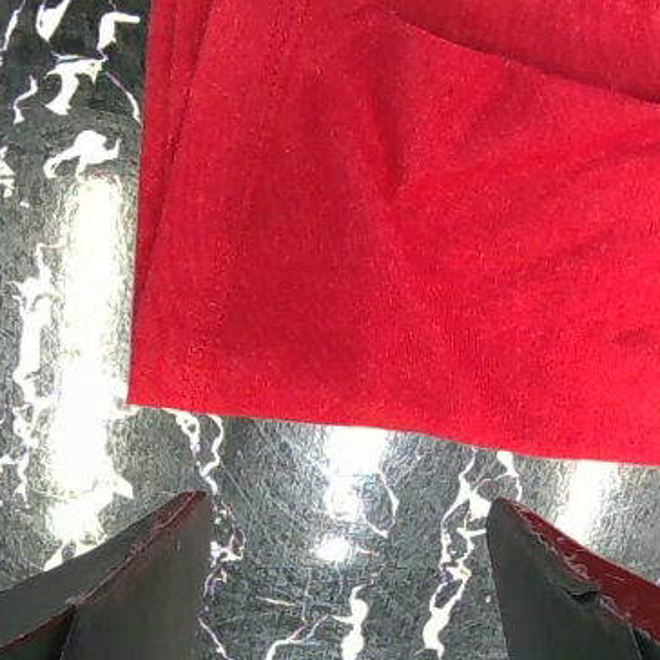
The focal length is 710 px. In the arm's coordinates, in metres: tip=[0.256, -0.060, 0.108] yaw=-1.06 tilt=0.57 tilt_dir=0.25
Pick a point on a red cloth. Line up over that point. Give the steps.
Red cloth: pixel (430, 214)
Where the gripper would land: (307, 393)
Gap right in the picture: about 0.040 m
Gap up in the picture: about 0.058 m
Picture right, in the arm's axes = (cos(yaw), sin(yaw)) = (cos(-1.06), sin(-1.06)) = (0.489, -0.872)
Picture up, in the arm's axes = (-sin(yaw), cos(yaw)) = (0.872, 0.489)
Move = gap right * picture right + gap up * picture up = 0.040 * (0.489, -0.872) + 0.058 * (0.872, 0.489) = (0.070, -0.007) m
Target = tip + move = (0.256, -0.060) + (0.070, -0.007) = (0.326, -0.067) m
Distance to move = sqrt(0.070^2 + (-0.007)^2) = 0.070 m
Lined up already (within 0.02 m)? 0.070 >= 0.02, so no
